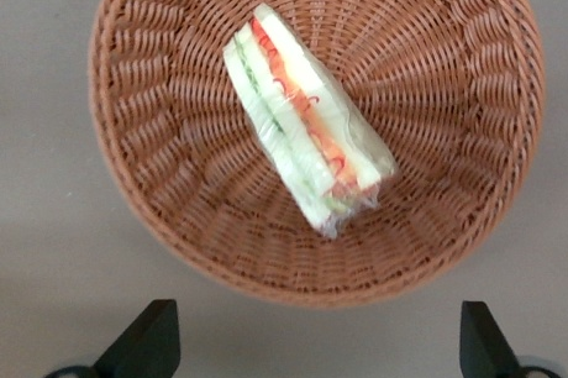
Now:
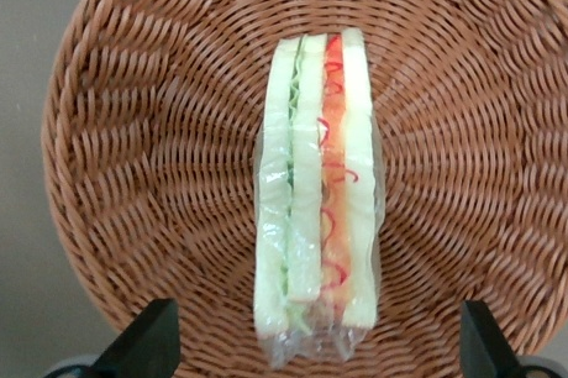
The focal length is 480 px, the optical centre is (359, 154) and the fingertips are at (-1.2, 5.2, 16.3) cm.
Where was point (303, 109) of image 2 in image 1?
[261, 81]
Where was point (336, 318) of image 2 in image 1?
[353, 188]
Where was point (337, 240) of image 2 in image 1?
[327, 144]
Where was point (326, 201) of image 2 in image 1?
[308, 126]
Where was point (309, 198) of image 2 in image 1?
[297, 131]
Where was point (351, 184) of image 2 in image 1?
[316, 105]
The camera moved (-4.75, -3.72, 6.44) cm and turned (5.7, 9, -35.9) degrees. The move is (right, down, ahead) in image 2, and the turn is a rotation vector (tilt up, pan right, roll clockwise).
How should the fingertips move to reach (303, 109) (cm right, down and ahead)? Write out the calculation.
In image 1: (261, 81)
Lens distortion: small
Without the rotation = (261, 81) rotated by (-5.7, -9, 35.9) degrees = (236, 57)
Parallax in x = 236 - 303 = -67 px
Pixels from centre = 236 - 359 = -123 px
Depth = (focal length * move right - pixels from centre * move ahead) / parallax = (480 * (-4.75) - (-123) * 6.44) / (-67) = (-2280 - (-792.12)) / (-67) = -1487.88 / (-67) = 22.2 cm
Right of the camera = (x - centre x) * depth / focal length = (303 - 359) * 22.2 / 480 = -2.6 cm
Down from the camera = (y - centre y) * depth / focal length = (109 - 154) * 22.2 / 480 = -2.1 cm
Offset = (right, down, depth) - fingertips = (-2.6, -2.1, 22.2) - (-1.2, 5.2, 16.3) = (-1.4, -7.3, 5.9) cm
Between the fingers? no
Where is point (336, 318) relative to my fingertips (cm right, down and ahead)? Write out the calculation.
In image 1: (353, 188)
Lens distortion: small
Without the rotation = (353, 188) rotated by (-5.7, -9, 35.9) degrees = (247, 201)
Parallax in y = 201 - 318 = -117 px
Pixels from centre = 201 - 154 = 47 px
Depth = (focal length * move down - pixels from centre * move ahead) / parallax = (480 * (-3.72) - 47 * 6.44) / (-117) = (-1785.6 - 302.68) / (-117) = -2088.28 / (-117) = 17.8 cm
Right of the camera = (x - centre x) * depth / focal length = (336 - 359) * 17.8 / 480 = -0.9 cm
Down from the camera = (y - centre y) * depth / focal length = (318 - 154) * 17.8 / 480 = 6.1 cm
Offset = (right, down, depth) - fingertips = (-0.9, 6.1, 17.8) - (-1.2, 5.2, 16.3) = (0.3, 0.9, 1.5) cm
Between the fingers? maybe
